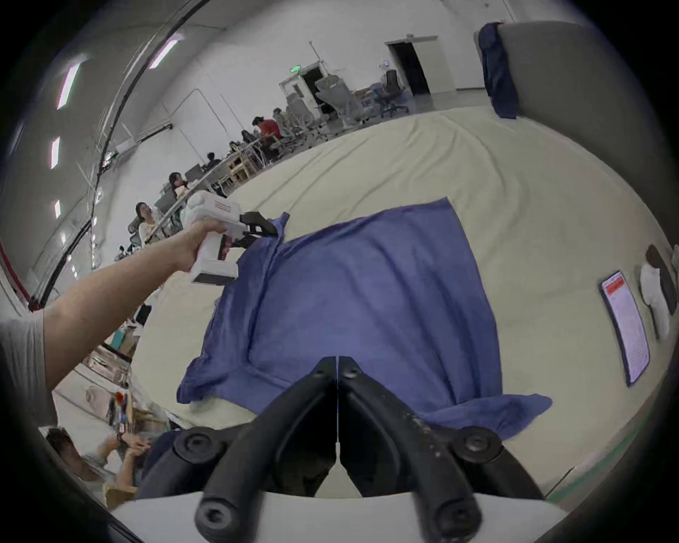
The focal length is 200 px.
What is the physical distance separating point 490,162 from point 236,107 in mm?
8211

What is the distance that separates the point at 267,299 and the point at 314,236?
0.163 m

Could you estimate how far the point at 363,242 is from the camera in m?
0.348

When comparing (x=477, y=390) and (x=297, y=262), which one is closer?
(x=477, y=390)

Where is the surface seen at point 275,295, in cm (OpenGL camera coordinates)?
(-12.0, -4.4, -36.1)

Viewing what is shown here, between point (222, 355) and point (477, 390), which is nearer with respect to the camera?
point (477, 390)

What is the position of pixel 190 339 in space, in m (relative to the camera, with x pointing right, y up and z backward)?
(-0.388, -0.175, -0.408)

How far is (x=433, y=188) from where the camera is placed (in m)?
0.373

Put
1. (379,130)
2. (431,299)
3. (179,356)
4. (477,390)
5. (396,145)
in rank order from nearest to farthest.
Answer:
(477,390) < (431,299) < (179,356) < (396,145) < (379,130)

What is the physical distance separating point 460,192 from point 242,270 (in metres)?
0.506

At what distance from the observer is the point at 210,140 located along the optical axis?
5.778m

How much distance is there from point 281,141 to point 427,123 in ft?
14.391

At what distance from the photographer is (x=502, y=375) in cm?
14.3

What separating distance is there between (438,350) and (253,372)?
0.265 m

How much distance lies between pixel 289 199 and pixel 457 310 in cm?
61.9

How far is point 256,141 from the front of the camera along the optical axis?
155.79 inches

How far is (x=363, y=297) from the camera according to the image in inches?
10.98

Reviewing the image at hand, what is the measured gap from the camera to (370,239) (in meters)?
0.347

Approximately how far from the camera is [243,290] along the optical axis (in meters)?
0.404

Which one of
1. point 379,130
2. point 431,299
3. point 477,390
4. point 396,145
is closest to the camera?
point 477,390

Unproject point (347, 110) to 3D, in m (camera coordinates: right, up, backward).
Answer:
(0.107, 2.249, -2.217)

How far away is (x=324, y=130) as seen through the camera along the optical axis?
363.6 cm

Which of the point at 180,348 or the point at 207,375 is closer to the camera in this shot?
the point at 207,375
